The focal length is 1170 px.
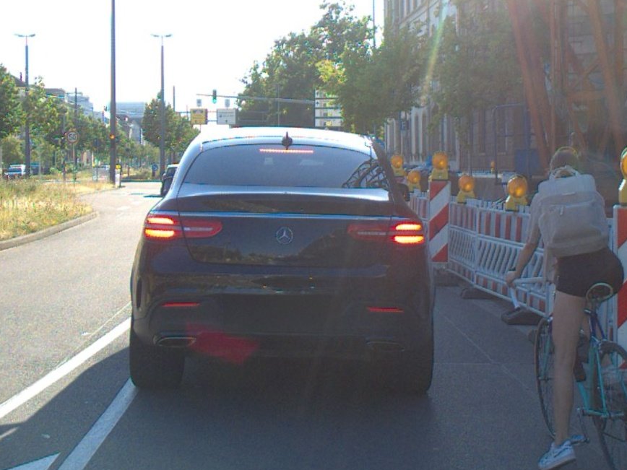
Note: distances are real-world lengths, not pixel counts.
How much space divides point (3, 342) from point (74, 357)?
105 cm

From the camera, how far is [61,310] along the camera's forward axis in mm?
11817

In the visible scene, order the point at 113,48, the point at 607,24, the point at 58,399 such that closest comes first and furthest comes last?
the point at 58,399
the point at 607,24
the point at 113,48

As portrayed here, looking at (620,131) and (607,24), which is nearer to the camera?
(620,131)

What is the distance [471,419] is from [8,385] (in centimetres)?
313

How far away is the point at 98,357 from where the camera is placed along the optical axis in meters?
9.07

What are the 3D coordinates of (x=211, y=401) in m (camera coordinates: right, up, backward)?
(-0.61, -0.94, -7.04)

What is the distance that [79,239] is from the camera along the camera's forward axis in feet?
74.0

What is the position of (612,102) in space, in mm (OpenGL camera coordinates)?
(3893, 1645, -15123)

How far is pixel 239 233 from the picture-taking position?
700cm

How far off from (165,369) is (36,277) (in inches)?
306

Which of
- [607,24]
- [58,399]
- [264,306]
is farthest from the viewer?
[607,24]

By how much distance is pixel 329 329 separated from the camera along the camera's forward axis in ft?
22.8

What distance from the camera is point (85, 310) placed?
38.3 feet

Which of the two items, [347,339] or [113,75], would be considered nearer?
[347,339]

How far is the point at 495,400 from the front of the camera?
7908 mm

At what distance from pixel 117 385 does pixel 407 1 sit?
60.0 meters

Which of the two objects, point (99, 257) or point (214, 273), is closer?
point (214, 273)

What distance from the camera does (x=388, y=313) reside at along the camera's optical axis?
7.07 meters

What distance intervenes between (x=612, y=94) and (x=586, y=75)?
0.93 metres

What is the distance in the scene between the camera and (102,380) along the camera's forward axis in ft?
26.7

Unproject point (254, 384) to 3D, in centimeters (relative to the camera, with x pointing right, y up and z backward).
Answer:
(-37, -89, -738)

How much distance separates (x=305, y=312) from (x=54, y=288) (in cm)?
733
